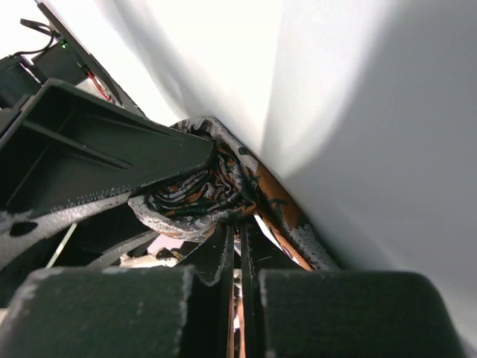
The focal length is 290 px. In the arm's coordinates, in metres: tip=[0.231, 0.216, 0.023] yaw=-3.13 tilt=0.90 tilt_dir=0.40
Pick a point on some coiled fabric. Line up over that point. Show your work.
Coiled fabric: at (201, 198)
Where the gripper would land: (264, 187)
Error right in the image ≈ -0.012 m
Error up in the image ≈ 0.013 m (measured in the arm's xy plane; from this camera angle, the point appears below the landing spot)
Image right, in the arm's axes = (cos(yaw), sin(yaw)) = (cos(-3.13), sin(-3.13)) = (-1.000, -0.012)
Image up, in the arm's axes = (-sin(yaw), cos(yaw)) = (0.012, -1.000)
Move = error right × image right + error up × image up = -0.012 × (-1.000, -0.012) + 0.013 × (0.012, -1.000) = (0.012, -0.013) m
New position = tip + move = (0.231, 0.216) + (0.012, -0.013) = (0.243, 0.203) m
Length of the move = √(0.012² + (-0.013)²) = 0.018 m
Lined up before the move (within 0.02 m)? 0.018 < 0.02, so yes
